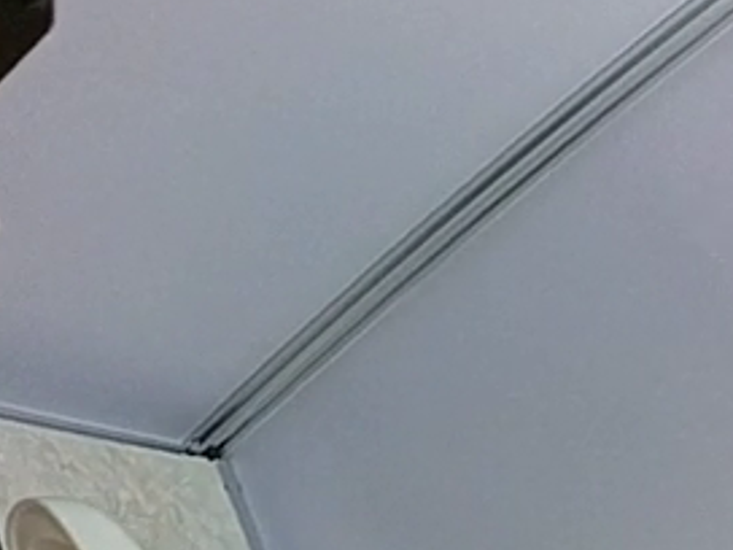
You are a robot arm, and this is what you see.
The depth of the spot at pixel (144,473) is 0.847 metres.
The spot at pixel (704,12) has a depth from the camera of 0.791 metres.
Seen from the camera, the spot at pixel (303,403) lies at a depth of 0.947 metres.
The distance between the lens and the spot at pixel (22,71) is 0.587 metres.
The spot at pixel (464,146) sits 0.835 metres from the camera.
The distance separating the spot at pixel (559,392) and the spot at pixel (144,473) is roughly 0.396 metres.
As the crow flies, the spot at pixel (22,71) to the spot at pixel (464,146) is 0.407 metres.
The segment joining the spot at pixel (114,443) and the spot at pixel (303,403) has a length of 0.205 metres.
